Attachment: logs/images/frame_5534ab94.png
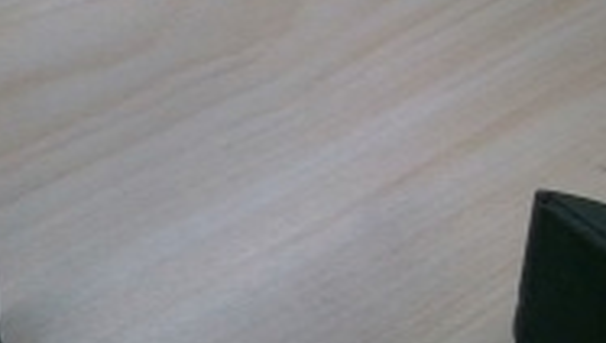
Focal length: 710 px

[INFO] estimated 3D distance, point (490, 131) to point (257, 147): 5 centimeters
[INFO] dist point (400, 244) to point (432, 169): 2 centimeters
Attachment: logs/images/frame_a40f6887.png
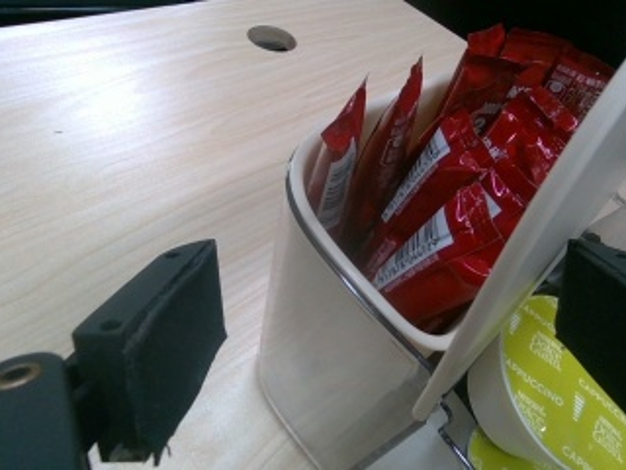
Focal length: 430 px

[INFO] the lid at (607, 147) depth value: 5 centimeters
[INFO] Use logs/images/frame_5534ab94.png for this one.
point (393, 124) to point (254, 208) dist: 4 centimeters
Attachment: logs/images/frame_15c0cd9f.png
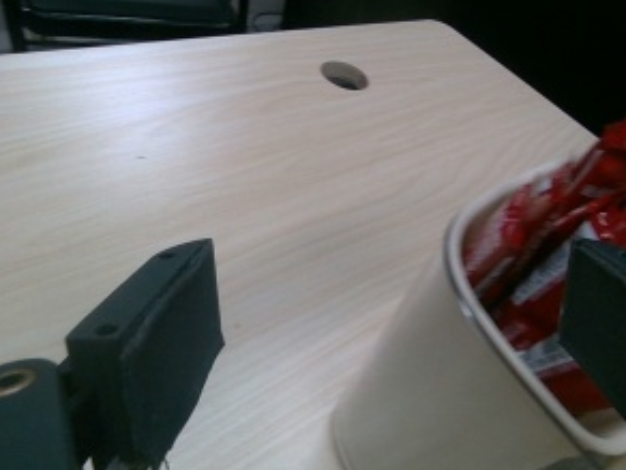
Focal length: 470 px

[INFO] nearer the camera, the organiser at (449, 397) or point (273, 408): The organiser at (449, 397)
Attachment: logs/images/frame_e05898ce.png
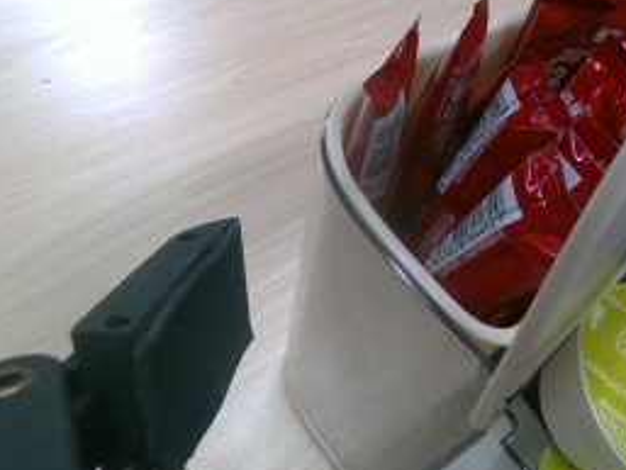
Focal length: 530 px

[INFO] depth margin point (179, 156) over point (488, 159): 17 centimeters
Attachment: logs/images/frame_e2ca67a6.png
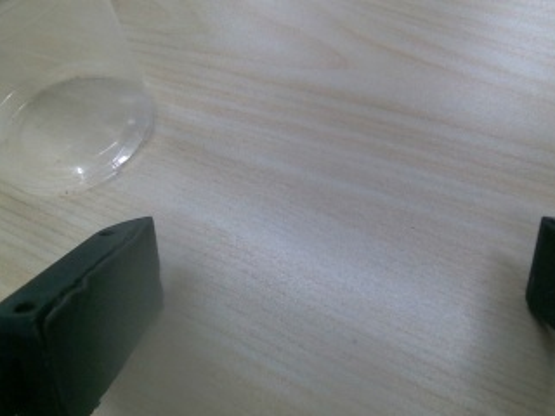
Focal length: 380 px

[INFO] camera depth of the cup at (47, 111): 13 centimeters
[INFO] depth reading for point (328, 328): 10 centimeters
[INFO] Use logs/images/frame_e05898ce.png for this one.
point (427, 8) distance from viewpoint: 42 centimeters
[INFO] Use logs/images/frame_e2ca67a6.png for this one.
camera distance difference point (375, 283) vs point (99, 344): 3 centimeters
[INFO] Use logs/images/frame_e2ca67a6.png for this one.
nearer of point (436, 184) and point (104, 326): Point (104, 326)
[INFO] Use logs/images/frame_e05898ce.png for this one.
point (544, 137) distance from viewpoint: 11 centimeters
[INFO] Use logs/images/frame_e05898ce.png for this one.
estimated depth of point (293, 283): 26 centimeters
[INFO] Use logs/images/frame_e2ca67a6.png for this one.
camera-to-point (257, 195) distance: 12 centimeters
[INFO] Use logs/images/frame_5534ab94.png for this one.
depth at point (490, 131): 15 centimeters
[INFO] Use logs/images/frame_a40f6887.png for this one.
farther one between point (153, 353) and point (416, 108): Point (416, 108)
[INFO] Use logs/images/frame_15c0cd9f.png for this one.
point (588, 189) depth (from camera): 17 centimeters
